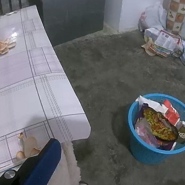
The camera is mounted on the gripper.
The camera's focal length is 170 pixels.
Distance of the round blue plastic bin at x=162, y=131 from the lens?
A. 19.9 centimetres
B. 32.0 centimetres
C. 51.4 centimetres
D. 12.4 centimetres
C
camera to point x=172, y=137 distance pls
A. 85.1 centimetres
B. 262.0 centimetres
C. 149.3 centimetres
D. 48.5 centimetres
D
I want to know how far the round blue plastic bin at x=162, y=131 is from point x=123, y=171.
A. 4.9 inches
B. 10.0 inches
B
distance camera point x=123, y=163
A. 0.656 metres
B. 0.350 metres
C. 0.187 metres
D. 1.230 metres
A
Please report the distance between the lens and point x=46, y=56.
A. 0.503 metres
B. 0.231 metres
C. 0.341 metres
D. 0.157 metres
C
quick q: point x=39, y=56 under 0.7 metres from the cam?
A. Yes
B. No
A
